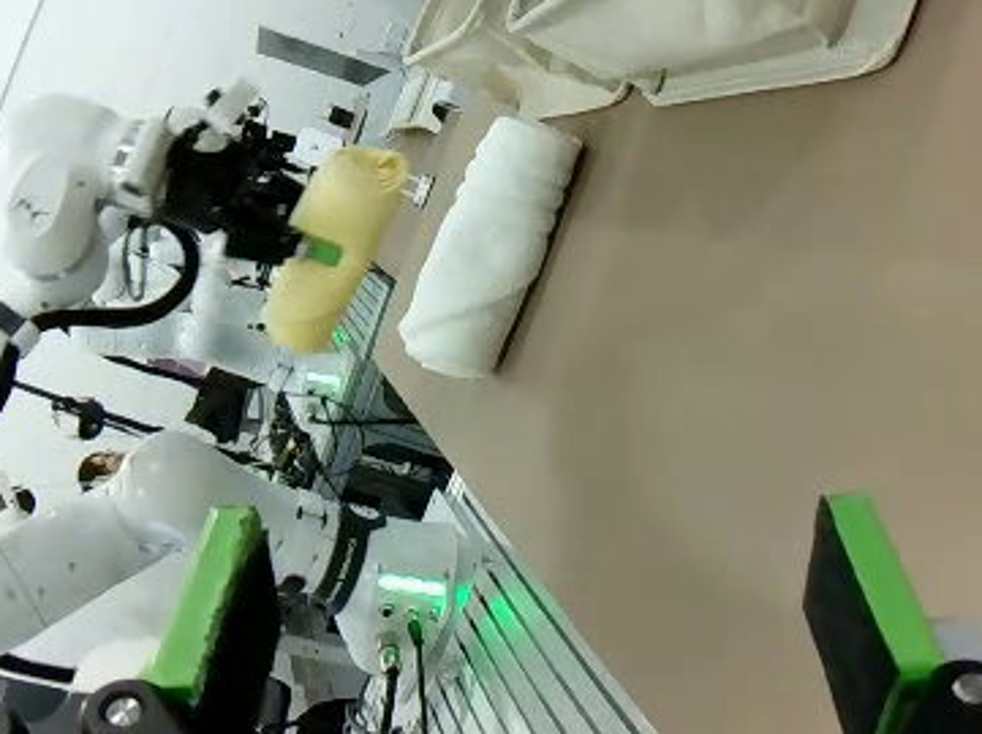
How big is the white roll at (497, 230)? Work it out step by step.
True size ≈ 20.9 cm
Endpoints: (433, 370), (545, 126)
Size in the image = sqrt((545 - 433)^2 + (370 - 126)^2) = 268 px
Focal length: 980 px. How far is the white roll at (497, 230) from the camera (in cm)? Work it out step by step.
Distance from the camera = focal length * true size / size in the image = 980 * 20.9 / 268 = 76.4 cm
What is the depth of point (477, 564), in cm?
106.5
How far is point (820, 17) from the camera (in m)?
0.427
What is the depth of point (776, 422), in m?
0.426
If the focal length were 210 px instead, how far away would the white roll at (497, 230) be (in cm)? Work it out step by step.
Distance from the camera = focal length * true size / size in the image = 210 * 20.9 / 268 = 16.4 cm
